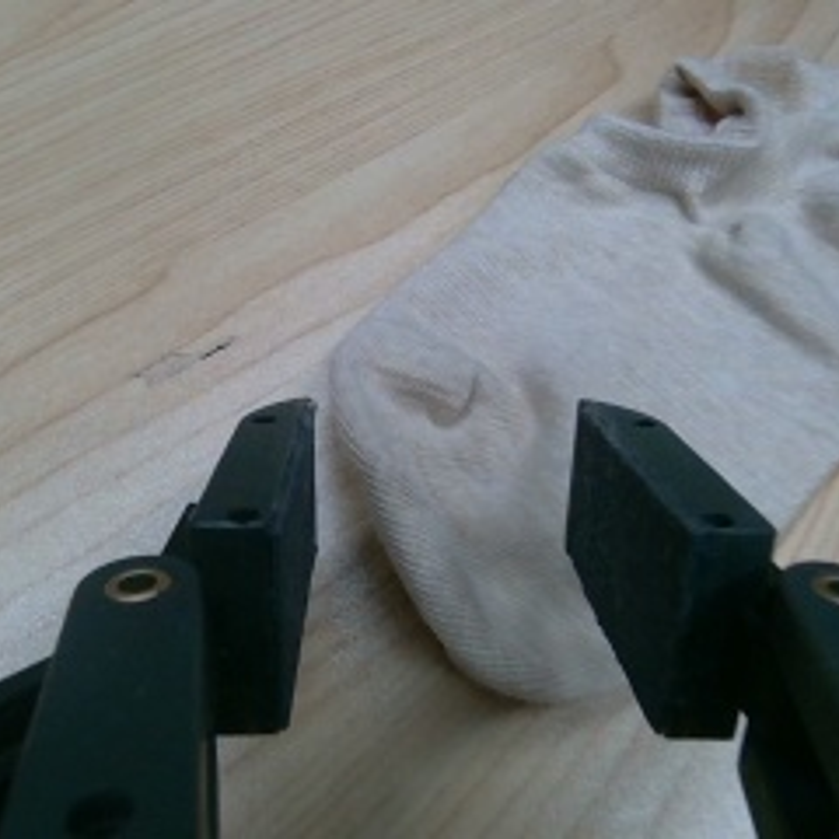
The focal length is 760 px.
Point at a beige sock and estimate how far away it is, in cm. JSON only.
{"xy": [697, 274], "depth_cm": 15.6}
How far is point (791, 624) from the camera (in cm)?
6.4
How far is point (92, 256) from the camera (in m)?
0.15
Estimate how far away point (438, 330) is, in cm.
14.1
